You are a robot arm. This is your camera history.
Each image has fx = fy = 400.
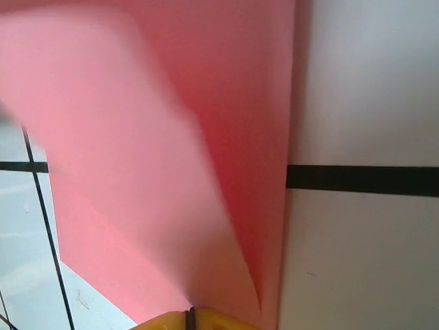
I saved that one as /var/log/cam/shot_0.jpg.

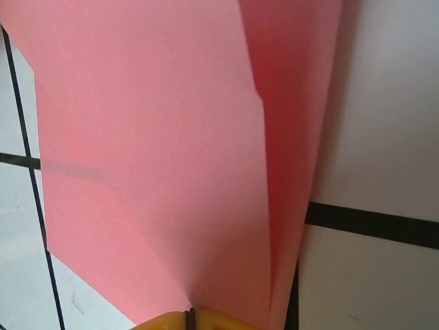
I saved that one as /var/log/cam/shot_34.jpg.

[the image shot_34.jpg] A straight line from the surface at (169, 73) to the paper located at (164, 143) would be 1.4 cm long.
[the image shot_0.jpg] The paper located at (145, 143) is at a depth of 8.9 cm.
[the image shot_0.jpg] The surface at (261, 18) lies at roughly 6.3 cm from the camera.
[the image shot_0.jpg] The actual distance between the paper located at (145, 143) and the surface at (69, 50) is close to 3.7 cm.
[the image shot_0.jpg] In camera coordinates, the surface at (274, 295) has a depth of 7.4 cm.
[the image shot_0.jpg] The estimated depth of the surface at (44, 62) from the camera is 11.4 cm.
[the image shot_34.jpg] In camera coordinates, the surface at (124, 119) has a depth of 8.8 cm.
